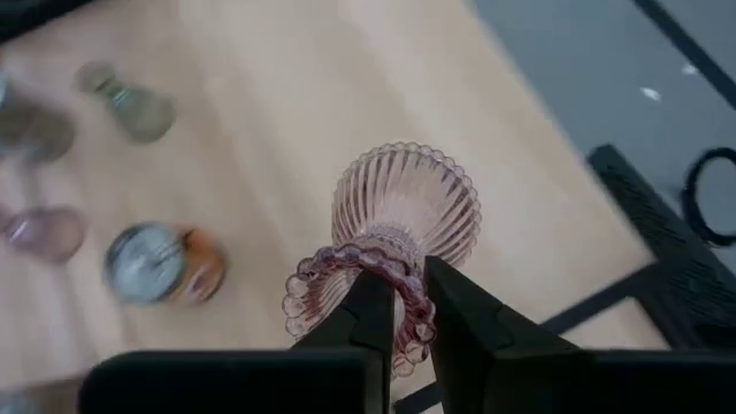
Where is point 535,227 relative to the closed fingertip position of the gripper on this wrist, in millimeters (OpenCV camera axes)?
(171, 2, 295)

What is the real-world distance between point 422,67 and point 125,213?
0.41 metres

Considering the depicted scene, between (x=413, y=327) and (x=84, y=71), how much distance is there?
62.4 centimetres

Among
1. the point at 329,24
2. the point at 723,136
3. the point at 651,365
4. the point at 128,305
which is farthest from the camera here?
the point at 723,136

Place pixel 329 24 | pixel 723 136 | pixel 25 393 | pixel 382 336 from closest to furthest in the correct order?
pixel 382 336, pixel 25 393, pixel 329 24, pixel 723 136

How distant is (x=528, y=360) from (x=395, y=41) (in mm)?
491

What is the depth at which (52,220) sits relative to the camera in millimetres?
428

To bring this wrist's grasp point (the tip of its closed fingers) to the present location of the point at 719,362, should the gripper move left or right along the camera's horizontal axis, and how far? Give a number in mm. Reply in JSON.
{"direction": "right", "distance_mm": 21}

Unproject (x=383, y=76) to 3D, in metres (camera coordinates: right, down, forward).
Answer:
(0.017, -0.167, 0.466)

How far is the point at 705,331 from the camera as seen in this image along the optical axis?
14.70 inches

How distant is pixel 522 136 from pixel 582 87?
1.13 metres

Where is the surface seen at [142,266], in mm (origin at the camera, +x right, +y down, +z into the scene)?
(-212, 53, 341)

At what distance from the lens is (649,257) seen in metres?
0.38

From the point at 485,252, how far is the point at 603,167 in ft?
1.44

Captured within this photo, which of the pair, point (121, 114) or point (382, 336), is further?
point (121, 114)

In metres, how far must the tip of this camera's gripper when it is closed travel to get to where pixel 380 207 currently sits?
0.04

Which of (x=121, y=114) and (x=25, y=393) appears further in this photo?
(x=121, y=114)

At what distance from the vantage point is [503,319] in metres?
0.07

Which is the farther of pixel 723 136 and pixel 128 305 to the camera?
pixel 723 136

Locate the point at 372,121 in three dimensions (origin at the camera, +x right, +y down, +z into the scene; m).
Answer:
(0.003, -0.107, 0.453)

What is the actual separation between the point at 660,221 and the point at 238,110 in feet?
2.38

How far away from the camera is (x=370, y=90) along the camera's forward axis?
464mm

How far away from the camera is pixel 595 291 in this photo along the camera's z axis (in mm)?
380

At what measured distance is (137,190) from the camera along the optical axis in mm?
455

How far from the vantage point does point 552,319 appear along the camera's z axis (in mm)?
377

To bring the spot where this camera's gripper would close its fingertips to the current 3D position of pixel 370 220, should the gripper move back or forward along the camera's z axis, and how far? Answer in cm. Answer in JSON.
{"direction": "forward", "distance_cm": 2.8}

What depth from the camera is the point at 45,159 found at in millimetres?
456
